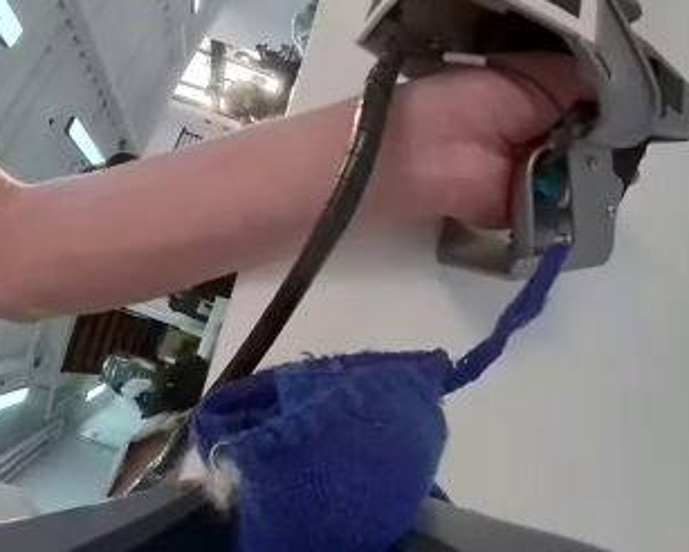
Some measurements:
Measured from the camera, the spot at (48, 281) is 136 millimetres away.
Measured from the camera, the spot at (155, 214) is 141 millimetres away.
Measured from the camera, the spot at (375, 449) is 70 millimetres away.
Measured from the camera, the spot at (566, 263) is 138 millimetres away.
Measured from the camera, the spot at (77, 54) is 2421 millimetres away.
